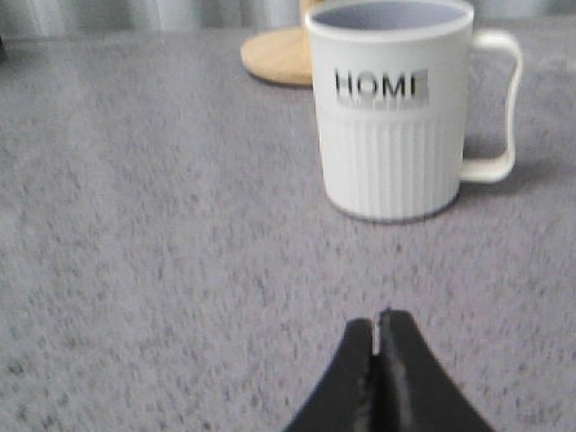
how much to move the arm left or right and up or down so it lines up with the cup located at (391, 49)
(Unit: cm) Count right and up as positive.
(1, 3)
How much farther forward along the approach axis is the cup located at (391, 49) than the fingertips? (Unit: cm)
17
